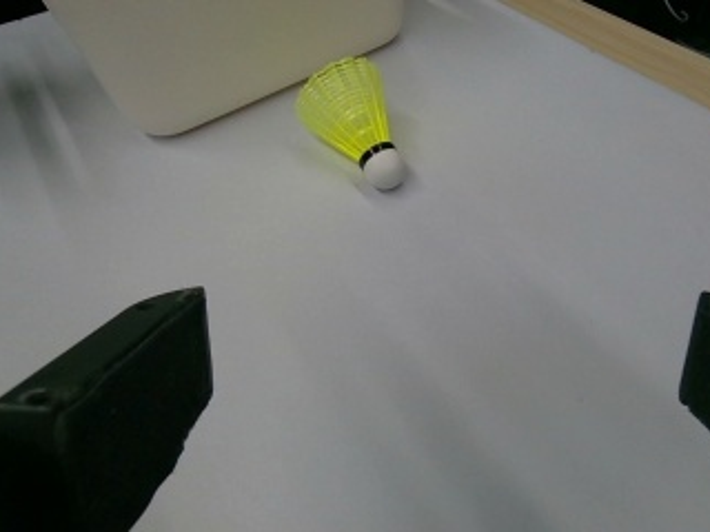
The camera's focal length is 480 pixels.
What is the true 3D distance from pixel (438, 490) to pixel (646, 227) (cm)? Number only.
19.4
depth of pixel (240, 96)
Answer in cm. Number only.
37.2
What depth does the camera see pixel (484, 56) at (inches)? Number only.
15.6
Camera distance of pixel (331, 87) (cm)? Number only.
30.6
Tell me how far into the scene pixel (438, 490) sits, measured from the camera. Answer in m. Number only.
0.205
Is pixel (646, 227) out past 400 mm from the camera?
No
